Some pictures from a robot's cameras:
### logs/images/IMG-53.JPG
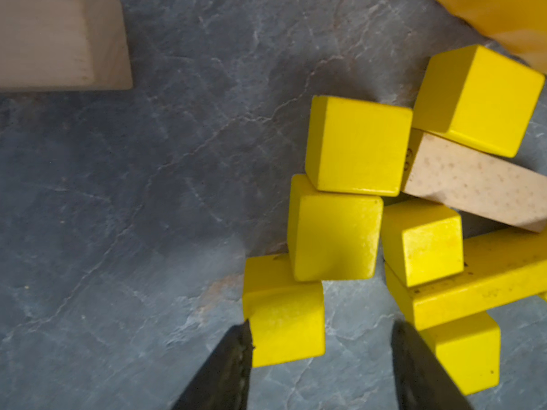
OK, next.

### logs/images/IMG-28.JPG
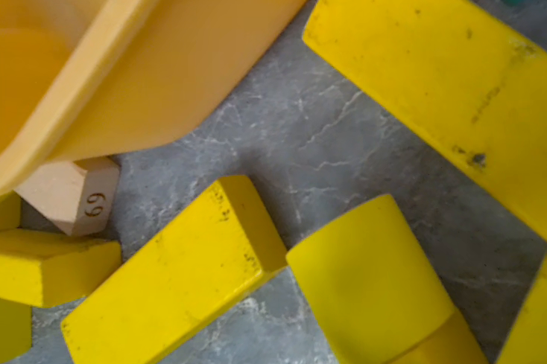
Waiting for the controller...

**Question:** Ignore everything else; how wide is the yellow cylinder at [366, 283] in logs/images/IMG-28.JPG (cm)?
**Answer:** 2.8 cm

